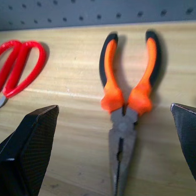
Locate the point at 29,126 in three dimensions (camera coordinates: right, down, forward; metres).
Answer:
(-0.029, 0.012, 0.071)

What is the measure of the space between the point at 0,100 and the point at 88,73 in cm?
11.5

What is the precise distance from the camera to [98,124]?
153mm

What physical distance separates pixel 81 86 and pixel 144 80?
0.218 feet

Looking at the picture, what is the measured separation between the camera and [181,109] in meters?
0.092

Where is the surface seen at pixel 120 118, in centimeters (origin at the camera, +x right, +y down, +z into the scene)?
(1.9, 1.7, 14.1)

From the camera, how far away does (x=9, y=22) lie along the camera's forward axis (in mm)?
259

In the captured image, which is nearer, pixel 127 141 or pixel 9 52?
pixel 127 141

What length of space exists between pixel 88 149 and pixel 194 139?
0.090 m

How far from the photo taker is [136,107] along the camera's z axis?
139 mm

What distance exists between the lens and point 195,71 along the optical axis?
14.6cm

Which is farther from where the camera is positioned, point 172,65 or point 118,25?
point 118,25

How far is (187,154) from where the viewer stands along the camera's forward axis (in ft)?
0.280

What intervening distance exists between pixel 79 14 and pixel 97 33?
3.4cm

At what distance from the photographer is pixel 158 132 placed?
0.133m

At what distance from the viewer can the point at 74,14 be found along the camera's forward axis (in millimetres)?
212

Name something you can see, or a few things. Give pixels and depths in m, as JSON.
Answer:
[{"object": "pliers", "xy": [129, 103], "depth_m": 0.142}]

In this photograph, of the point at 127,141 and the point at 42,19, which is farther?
the point at 42,19
